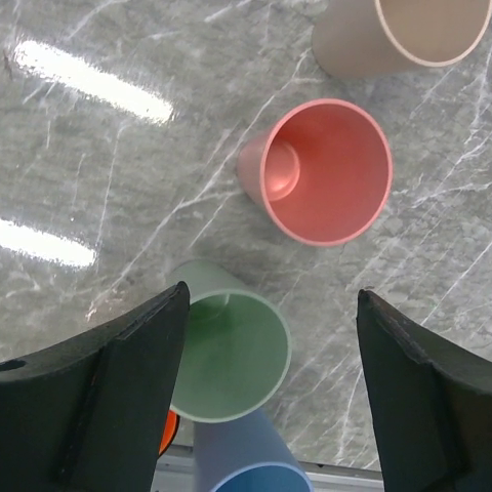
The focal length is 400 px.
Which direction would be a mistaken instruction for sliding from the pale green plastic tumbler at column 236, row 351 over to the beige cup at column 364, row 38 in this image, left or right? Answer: Left
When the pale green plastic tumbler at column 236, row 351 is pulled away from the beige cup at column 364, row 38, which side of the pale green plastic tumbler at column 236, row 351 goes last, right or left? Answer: Right
